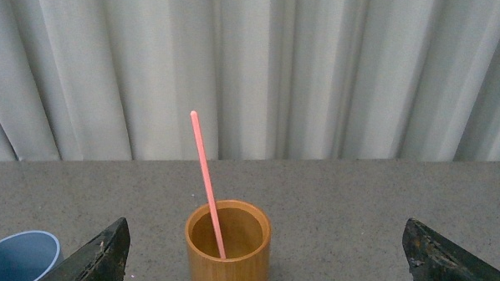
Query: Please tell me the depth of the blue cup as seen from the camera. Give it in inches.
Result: 13.4
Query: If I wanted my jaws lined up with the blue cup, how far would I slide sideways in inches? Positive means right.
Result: -8.9
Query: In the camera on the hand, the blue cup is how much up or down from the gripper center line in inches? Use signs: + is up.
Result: -7.7
